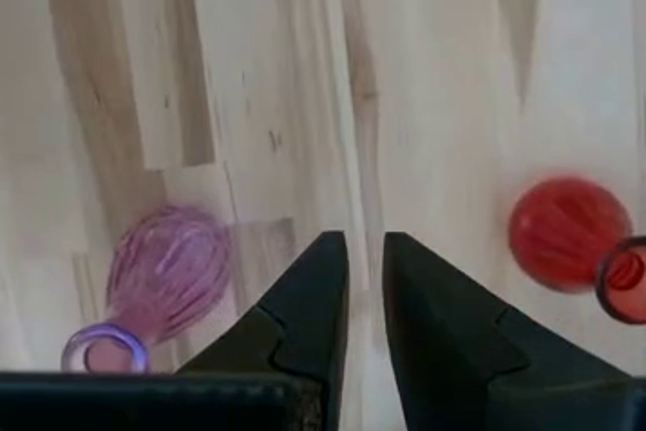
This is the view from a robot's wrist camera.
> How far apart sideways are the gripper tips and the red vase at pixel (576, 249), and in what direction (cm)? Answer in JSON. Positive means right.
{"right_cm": 13.7}
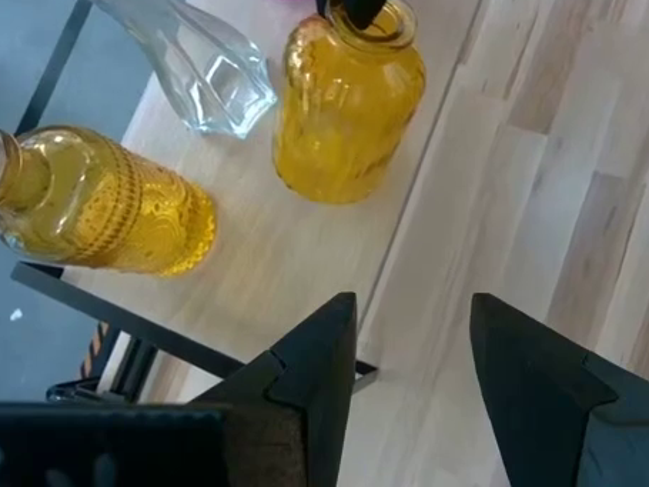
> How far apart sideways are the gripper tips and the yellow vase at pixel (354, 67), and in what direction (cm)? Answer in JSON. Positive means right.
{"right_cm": -2.0}
